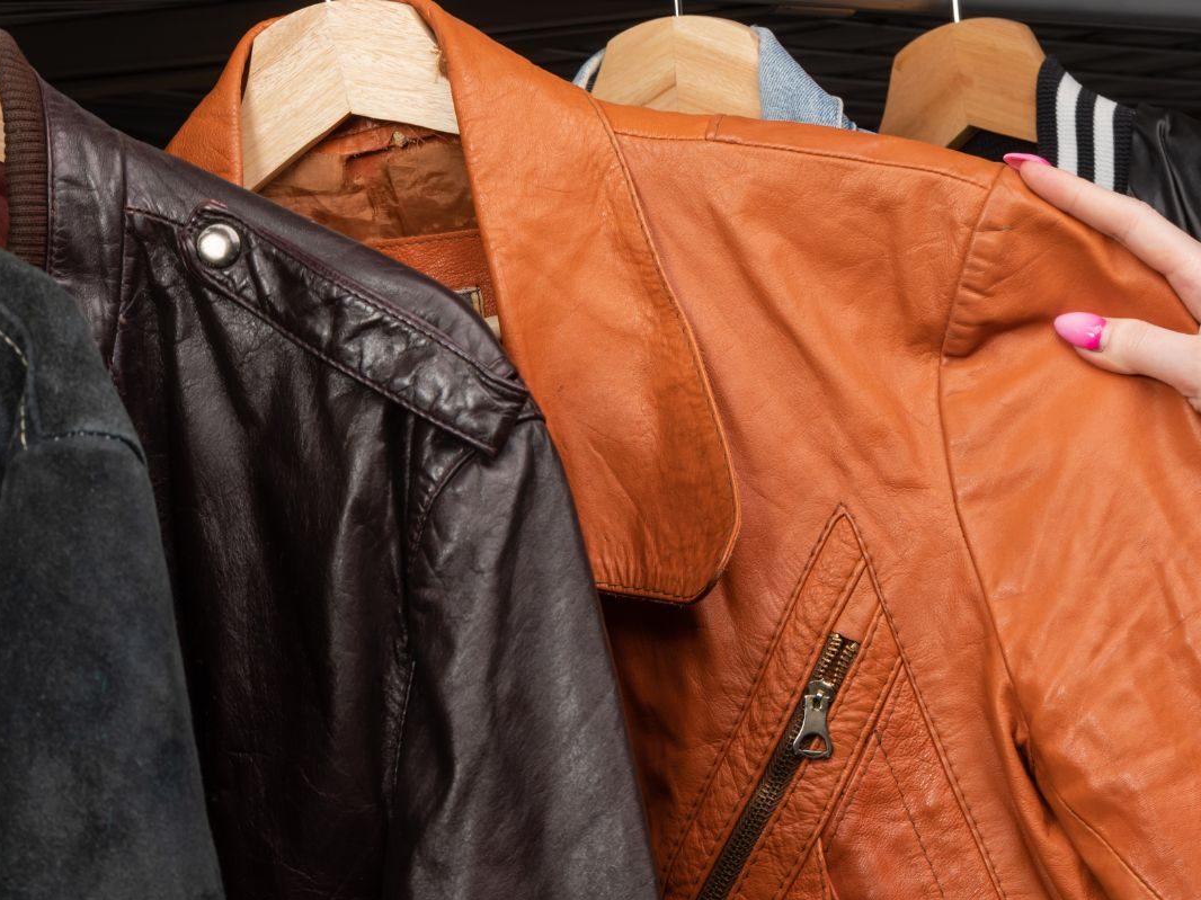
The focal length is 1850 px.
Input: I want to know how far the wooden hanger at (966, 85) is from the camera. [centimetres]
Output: 83.9 centimetres
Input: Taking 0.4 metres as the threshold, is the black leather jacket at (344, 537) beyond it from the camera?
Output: yes
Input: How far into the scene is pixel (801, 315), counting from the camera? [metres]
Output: 0.645 metres
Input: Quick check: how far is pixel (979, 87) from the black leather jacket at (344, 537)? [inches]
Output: 16.2 inches
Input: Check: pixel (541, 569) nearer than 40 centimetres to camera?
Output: no
